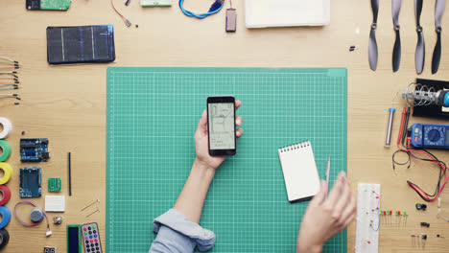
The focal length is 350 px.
Work out how far the surface at (237,173) is from the smartphone at (222,126). Measure in cm. No need to be exact.
Answer:
13 centimeters
Given 200 centimeters, is the notebook at (299,172) nearer the camera than that? Return a boolean.
Answer:
True
need distance the notebook at (299,172) to the surface at (1,99)
Measure in cm. No need to be exact.
Answer:
My estimate is 76 centimeters.
